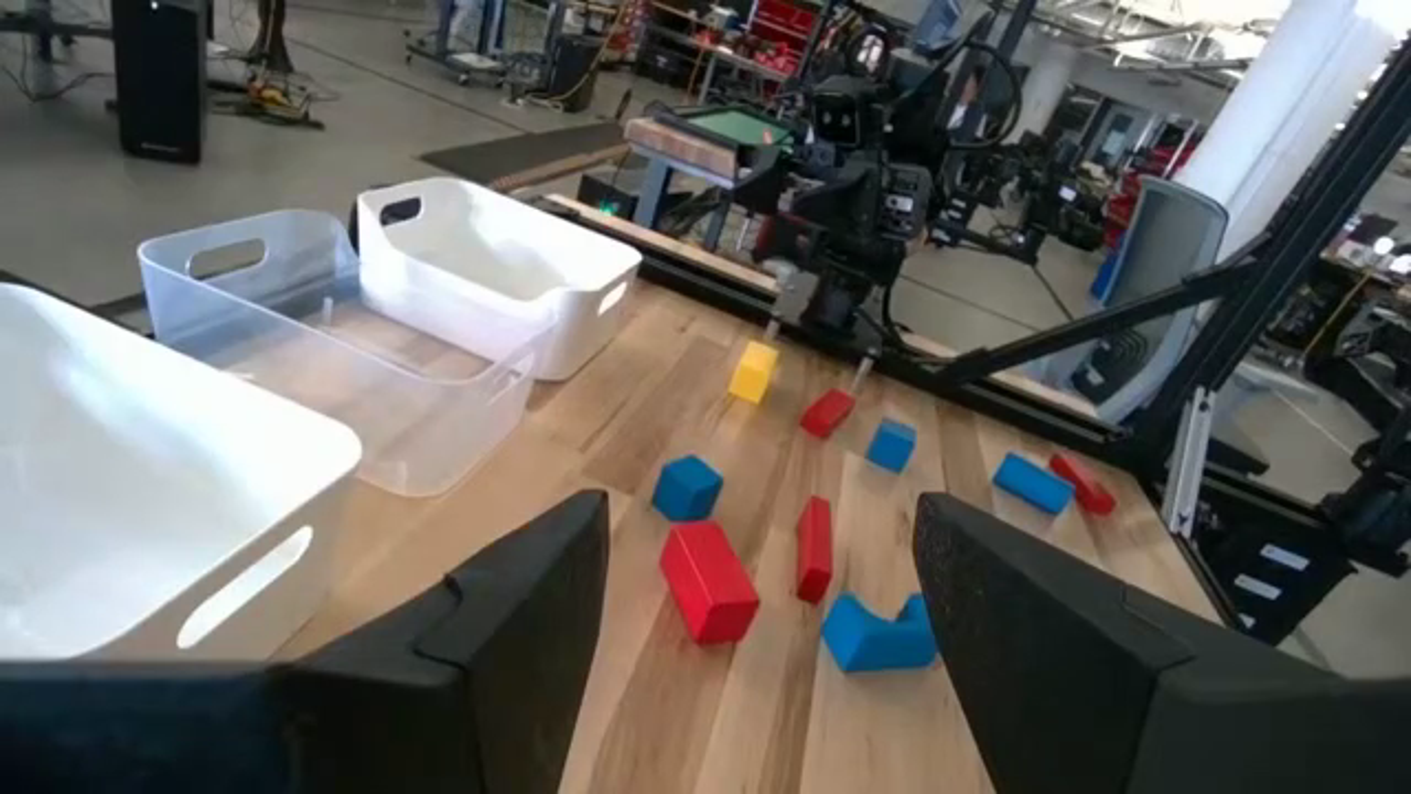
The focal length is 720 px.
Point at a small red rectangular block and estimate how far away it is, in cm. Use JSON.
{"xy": [1094, 499], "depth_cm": 64.2}
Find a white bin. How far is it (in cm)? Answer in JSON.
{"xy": [477, 261], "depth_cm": 64.0}
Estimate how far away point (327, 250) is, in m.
0.485
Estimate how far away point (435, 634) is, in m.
0.063
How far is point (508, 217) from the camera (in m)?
0.627
